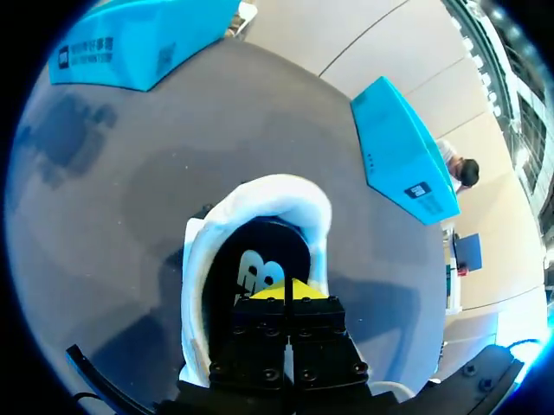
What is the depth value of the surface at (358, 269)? The surface at (358, 269) sits about 9.8 in away.
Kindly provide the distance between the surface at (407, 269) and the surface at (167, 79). The distance is about 22.9 in.
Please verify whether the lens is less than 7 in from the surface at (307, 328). Yes.
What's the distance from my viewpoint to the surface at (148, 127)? That's 5.8 in.
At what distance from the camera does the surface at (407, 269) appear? I'd say 13.2 in.
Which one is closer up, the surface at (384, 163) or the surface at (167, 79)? The surface at (167, 79), by the look of it.
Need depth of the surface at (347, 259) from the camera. The camera is 9.5 in from the surface at (347, 259).
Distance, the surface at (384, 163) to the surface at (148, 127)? It's about 14.9 in.
